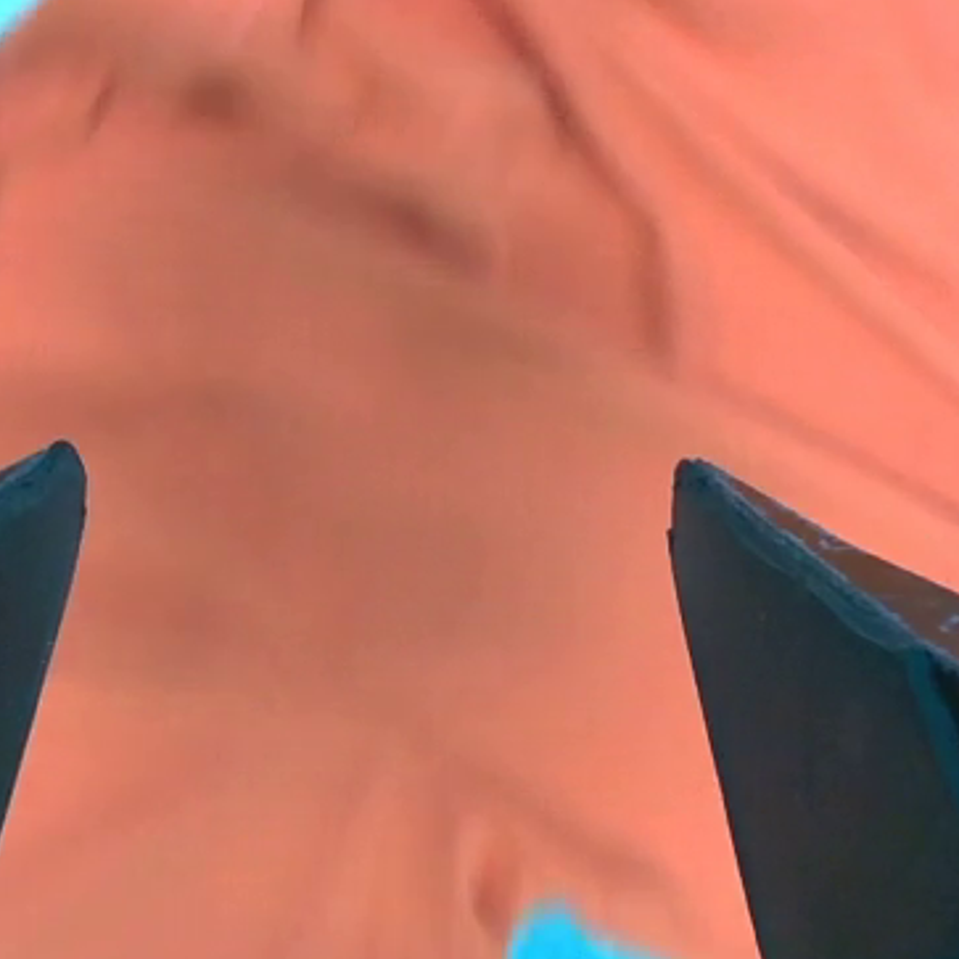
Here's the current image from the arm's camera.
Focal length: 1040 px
How far left or right should I steer the arm to line up with the orange t-shirt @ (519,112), in cm? Answer in a sentence.
Answer: My estimate is 3.1 cm right.
Would the orange t-shirt remain out ahead of the end effector after it moves 30 cm forward?
Answer: no
